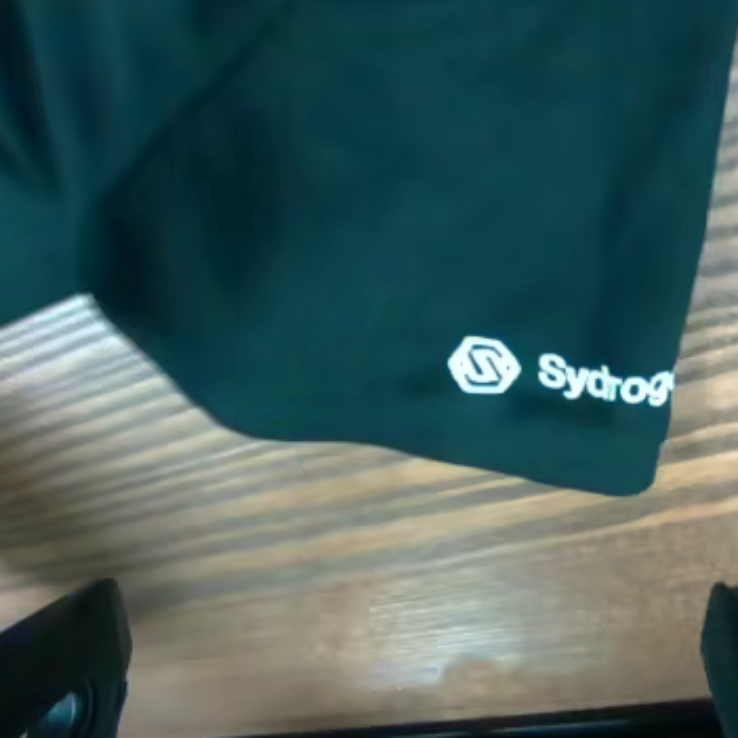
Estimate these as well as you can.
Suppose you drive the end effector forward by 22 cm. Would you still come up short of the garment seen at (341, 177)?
No
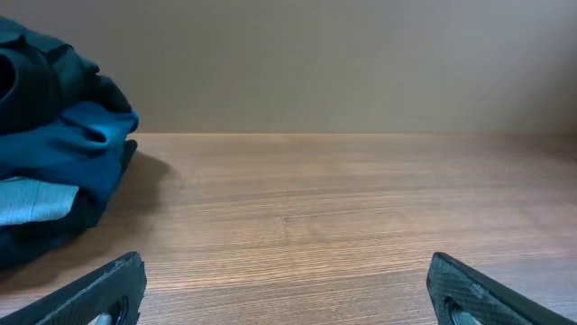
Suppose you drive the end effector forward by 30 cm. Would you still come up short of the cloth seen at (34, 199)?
No
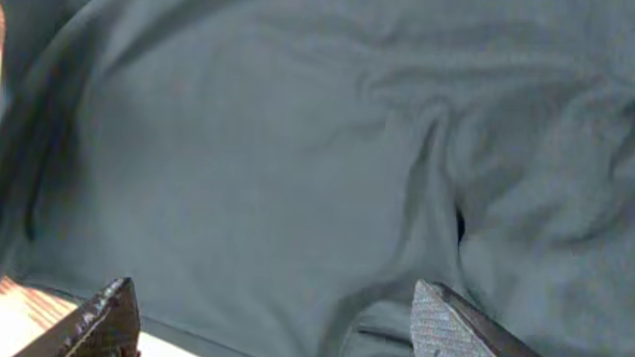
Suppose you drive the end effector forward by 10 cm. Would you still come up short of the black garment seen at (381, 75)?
Yes
